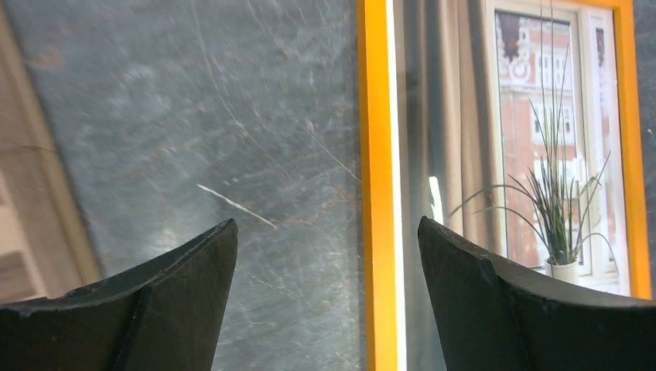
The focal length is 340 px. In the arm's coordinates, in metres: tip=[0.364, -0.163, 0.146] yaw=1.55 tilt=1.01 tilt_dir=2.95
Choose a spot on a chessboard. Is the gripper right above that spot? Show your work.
Chessboard: at (27, 201)
Where the gripper would land: (287, 225)
Error right in the picture ≈ -0.164 m
Error up in the picture ≈ 0.016 m
Picture right, in the arm's axes = (cos(yaw), sin(yaw)) = (cos(1.55), sin(1.55)) = (0.021, 1.000)
Picture up, in the arm's axes = (-sin(yaw), cos(yaw)) = (-1.000, 0.021)
Move = error right × picture right + error up × picture up = -0.164 × (0.021, 1.000) + 0.016 × (-1.000, 0.021) = (-0.019, -0.164) m
New position = tip + move = (0.364, -0.163) + (-0.019, -0.164) = (0.345, -0.327) m
Length of the move = √((-0.019)² + (-0.164)²) = 0.165 m
Lined up (within 0.02 m)? 0.165 ≥ 0.02, so no
